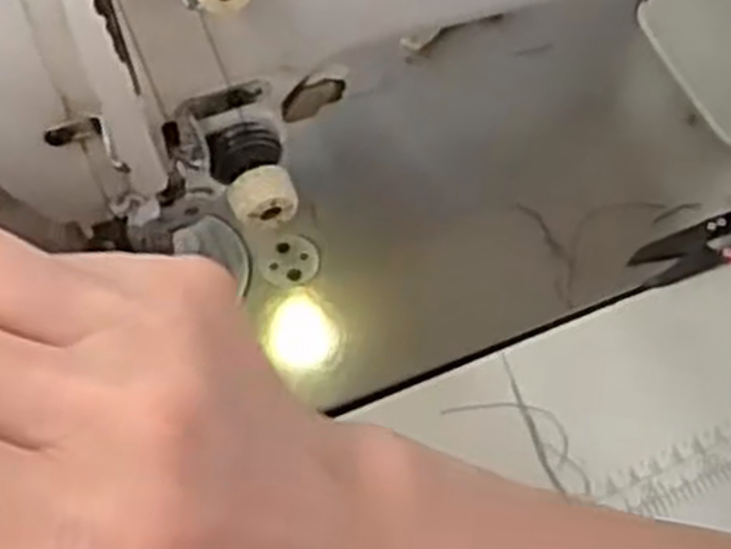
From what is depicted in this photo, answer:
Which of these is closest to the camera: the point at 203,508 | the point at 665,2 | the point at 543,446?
the point at 203,508

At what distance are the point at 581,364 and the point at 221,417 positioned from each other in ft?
0.918

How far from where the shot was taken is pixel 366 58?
534 millimetres

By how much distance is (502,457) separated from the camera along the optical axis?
43.1 cm

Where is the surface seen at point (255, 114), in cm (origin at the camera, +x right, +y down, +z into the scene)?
(-3.5, -5.1, 34.9)

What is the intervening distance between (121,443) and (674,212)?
365mm

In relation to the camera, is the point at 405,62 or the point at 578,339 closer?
the point at 578,339

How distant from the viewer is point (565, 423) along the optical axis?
0.441 meters

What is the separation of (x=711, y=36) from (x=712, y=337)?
14.5 centimetres

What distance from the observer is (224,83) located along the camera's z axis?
1.079 ft

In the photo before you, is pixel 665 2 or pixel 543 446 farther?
pixel 665 2

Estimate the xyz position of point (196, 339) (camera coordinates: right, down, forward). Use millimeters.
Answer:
(-31, 12, 203)

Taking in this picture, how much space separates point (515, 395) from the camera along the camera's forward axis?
447 mm

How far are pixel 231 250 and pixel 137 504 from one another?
31.0cm

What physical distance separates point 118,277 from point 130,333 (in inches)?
0.51

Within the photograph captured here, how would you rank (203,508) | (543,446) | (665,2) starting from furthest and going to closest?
(665,2) > (543,446) > (203,508)

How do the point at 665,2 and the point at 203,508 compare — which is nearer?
the point at 203,508

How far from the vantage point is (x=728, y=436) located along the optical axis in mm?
438

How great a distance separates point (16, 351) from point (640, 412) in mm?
317

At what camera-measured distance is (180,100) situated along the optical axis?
1.080 feet

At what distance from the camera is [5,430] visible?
179 mm

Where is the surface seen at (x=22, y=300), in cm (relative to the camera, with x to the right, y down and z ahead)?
(-5.8, 0.4, 19.1)

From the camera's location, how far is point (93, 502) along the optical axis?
17.4cm
